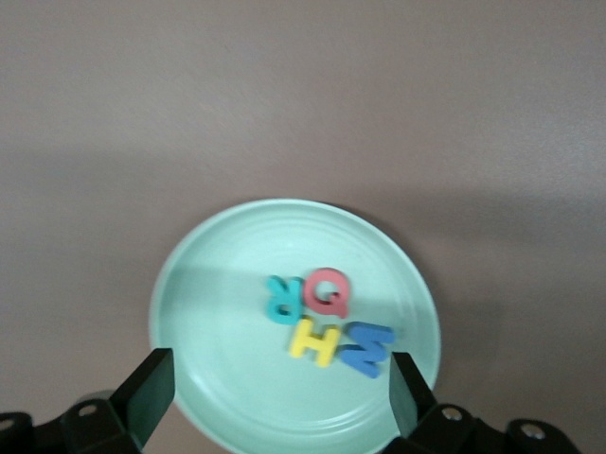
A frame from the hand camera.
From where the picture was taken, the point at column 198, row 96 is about 0.25 meters away.
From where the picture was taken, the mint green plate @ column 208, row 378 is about 0.28 meters away.
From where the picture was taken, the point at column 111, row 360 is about 0.30 meters away.
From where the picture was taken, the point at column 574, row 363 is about 0.26 meters away.
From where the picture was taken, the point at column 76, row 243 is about 0.29 meters away.
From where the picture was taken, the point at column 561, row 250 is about 0.24 meters away.
